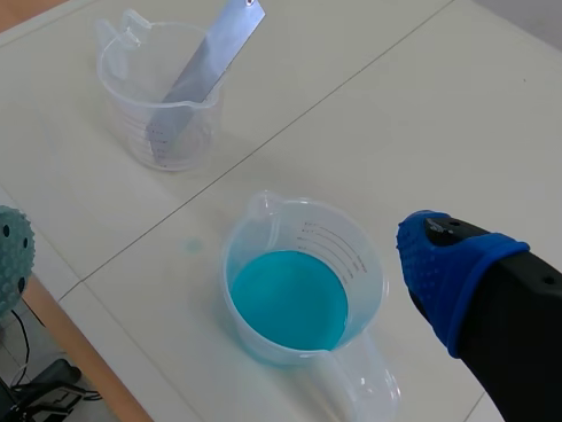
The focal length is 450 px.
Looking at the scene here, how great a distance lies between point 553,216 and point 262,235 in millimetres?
280

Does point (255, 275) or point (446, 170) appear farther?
point (446, 170)

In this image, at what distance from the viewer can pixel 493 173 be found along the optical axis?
0.423 meters

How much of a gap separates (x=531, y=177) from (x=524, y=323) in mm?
400

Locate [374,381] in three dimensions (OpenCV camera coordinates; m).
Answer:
(0.051, 0.093, 0.246)

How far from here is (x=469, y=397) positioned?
12.70 inches

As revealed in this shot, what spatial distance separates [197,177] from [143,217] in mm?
58

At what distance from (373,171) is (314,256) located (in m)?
0.134

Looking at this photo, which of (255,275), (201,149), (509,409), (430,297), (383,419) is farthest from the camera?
(201,149)

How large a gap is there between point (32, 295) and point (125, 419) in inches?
4.48

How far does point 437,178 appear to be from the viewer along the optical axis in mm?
413

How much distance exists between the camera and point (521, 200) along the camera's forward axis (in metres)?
0.413

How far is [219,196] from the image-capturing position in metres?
0.376

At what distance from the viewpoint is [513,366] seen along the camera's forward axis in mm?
82

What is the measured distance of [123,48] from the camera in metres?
0.337

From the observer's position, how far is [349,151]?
0.415 m

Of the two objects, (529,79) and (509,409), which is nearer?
(509,409)

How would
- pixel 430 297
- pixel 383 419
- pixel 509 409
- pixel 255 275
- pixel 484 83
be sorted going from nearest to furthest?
pixel 509 409 < pixel 430 297 < pixel 383 419 < pixel 255 275 < pixel 484 83

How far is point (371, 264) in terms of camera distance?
27.4cm

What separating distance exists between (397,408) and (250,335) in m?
0.117

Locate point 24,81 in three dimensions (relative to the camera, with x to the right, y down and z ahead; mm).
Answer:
(-241, -122, 408)

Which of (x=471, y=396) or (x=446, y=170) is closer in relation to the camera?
(x=471, y=396)

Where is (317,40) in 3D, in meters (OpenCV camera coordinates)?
(0.038, -0.183, 0.484)
